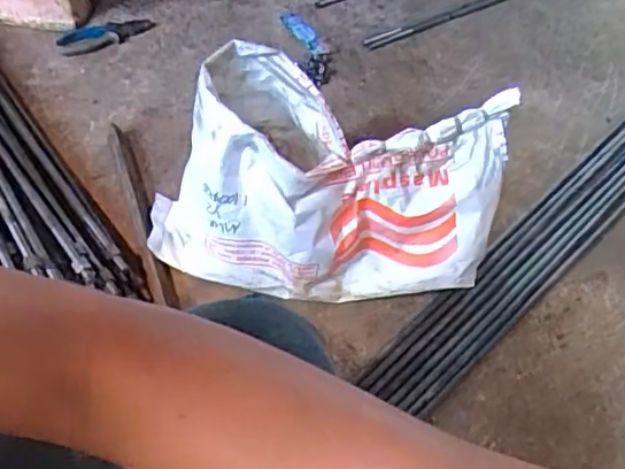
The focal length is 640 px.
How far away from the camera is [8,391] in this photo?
26.0 centimetres

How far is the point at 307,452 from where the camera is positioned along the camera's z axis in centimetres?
28.6

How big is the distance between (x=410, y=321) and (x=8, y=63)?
85.4cm

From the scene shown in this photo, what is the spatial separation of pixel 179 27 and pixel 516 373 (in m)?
0.911

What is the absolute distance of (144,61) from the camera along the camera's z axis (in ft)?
3.902

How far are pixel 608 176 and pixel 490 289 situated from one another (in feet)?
1.125

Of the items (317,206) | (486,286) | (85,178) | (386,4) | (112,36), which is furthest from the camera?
(386,4)

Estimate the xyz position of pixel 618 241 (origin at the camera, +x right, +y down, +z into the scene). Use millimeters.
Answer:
(483, 12, 1017)

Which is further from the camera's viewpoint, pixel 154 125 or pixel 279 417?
pixel 154 125

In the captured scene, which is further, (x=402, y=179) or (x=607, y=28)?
(x=607, y=28)

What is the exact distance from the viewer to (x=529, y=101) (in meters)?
1.201

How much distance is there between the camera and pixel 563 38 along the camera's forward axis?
4.402 ft

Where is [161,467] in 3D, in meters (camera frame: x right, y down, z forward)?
(-0.068, 0.105, 0.291)

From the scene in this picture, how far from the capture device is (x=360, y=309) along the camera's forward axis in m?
0.919

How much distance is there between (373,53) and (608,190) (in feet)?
1.639

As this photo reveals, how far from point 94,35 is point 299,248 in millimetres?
678

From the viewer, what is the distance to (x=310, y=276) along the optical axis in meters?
0.865

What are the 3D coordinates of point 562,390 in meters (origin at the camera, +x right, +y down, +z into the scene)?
(0.336, 0.209, 0.867)

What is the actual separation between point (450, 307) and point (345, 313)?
14.9cm

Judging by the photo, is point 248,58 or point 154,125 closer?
point 248,58

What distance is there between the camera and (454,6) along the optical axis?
53.26 inches

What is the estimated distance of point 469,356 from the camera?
87.9cm

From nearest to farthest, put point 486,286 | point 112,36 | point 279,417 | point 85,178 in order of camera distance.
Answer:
1. point 279,417
2. point 486,286
3. point 85,178
4. point 112,36
